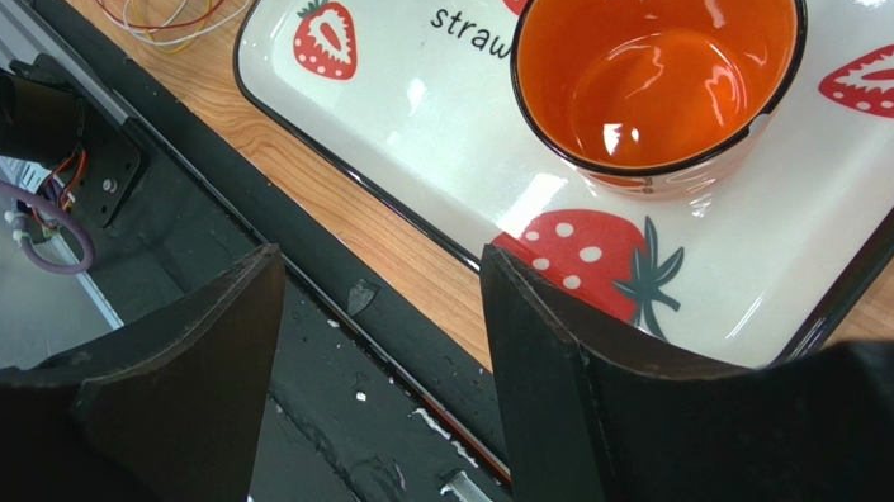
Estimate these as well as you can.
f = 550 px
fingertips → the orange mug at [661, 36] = 0.184 meters
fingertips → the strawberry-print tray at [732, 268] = 0.169 meters
